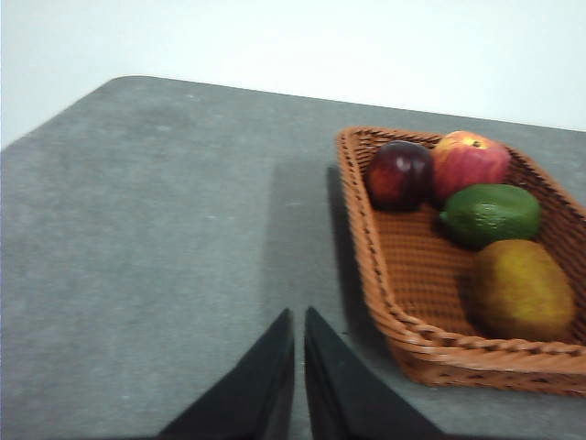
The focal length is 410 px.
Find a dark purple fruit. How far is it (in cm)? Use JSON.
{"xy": [399, 173], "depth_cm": 36.9}
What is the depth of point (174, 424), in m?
0.070
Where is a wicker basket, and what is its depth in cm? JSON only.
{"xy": [403, 275], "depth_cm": 31.8}
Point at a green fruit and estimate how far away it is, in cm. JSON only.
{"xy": [491, 212], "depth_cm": 33.3}
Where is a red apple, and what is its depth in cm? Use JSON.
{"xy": [469, 160], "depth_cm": 37.2}
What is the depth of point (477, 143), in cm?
38.5
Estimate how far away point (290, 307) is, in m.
0.287
